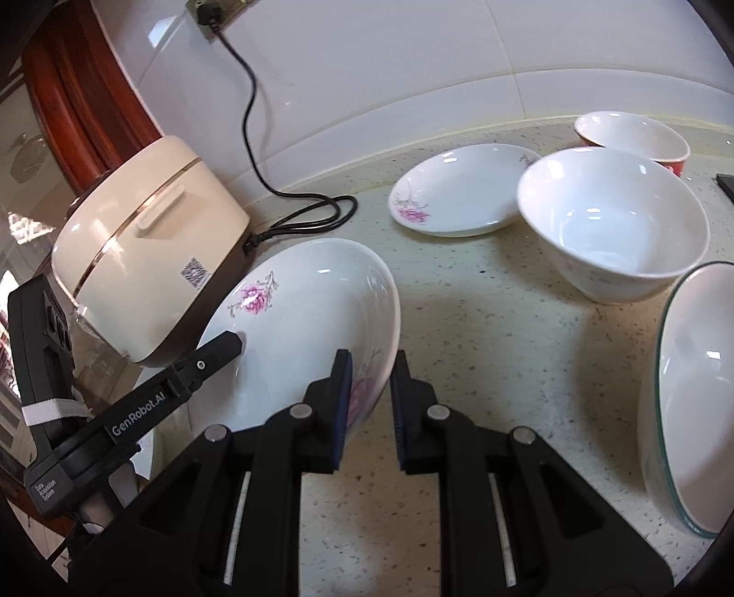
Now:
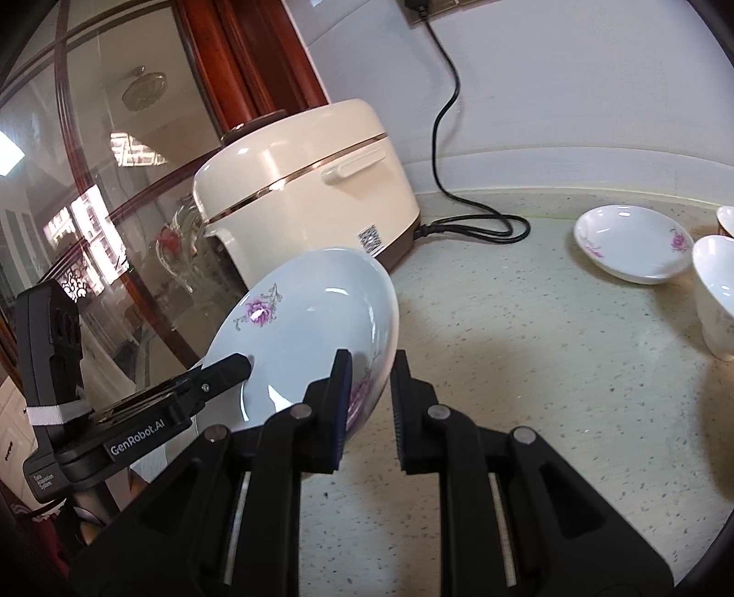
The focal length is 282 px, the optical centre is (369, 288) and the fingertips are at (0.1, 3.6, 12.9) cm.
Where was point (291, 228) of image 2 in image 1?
[125, 285]
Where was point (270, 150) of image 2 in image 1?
[99, 216]
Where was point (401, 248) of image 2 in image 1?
[234, 266]
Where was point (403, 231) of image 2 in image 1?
[227, 252]
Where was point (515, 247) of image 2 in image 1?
[340, 230]
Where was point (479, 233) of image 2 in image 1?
[304, 228]
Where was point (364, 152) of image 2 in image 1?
[165, 192]
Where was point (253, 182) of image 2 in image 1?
[89, 253]
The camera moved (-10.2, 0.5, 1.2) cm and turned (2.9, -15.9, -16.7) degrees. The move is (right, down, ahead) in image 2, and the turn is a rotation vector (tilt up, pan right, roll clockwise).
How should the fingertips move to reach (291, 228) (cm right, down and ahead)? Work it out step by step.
Match in image 1: (125, 285)
Lens distortion: too large to triangulate
Depth by eye ~ 25.0 cm
Right of the camera ~ -7.3 cm
Down from the camera ~ -5.5 cm
From the fingertips = (right, down, depth) - fingertips = (-7.3, -5.5, 25.0) - (0.1, 3.6, 12.9) = (-7.4, -9.1, 12.1) cm
If I closed now, would that point be between the fingertips? no
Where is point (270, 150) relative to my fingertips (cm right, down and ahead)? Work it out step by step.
Match in image 1: (99, 216)
Lens distortion: too large to triangulate
Depth by eye ~ 22.3 cm
Right of the camera ~ -9.0 cm
Down from the camera ~ -12.5 cm
From the fingertips = (right, down, depth) - fingertips = (-9.0, -12.5, 22.3) - (0.1, 3.6, 12.9) = (-9.1, -16.1, 9.4) cm
If I closed now, would that point be between the fingertips? no
